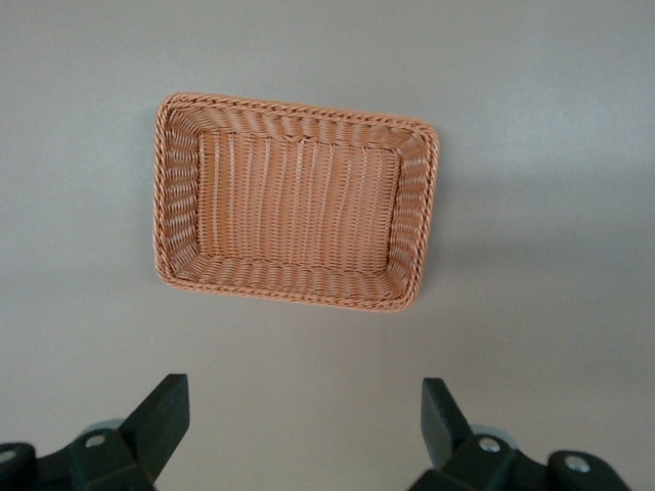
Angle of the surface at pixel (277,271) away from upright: 28 degrees
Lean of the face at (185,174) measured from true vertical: 25 degrees
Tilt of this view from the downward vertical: 11 degrees
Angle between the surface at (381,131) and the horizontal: 66 degrees
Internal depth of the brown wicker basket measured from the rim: 58 mm
